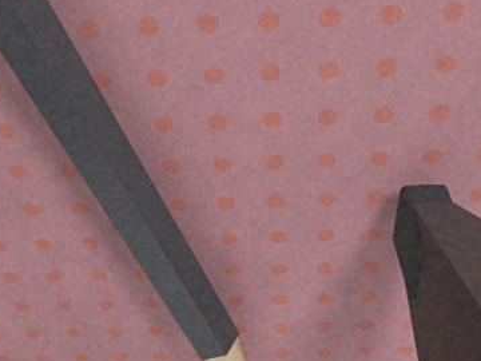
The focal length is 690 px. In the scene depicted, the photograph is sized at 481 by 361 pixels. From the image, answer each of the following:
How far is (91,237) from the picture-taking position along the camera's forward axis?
12.6cm

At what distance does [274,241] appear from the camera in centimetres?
12.6

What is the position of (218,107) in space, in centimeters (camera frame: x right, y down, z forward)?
(-0.3, -1.1, 10.7)

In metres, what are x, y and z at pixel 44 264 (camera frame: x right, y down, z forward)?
(-0.037, 0.016, 0.131)

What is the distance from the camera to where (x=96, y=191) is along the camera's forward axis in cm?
10.6

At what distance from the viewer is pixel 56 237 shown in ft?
0.414

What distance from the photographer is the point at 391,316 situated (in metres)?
0.139

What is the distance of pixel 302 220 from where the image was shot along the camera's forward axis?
12.2 cm

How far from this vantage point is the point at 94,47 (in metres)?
0.101

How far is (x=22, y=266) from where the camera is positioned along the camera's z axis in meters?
0.131

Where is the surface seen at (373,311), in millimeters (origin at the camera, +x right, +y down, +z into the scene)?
(26, 26, 138)

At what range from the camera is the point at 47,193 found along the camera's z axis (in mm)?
119
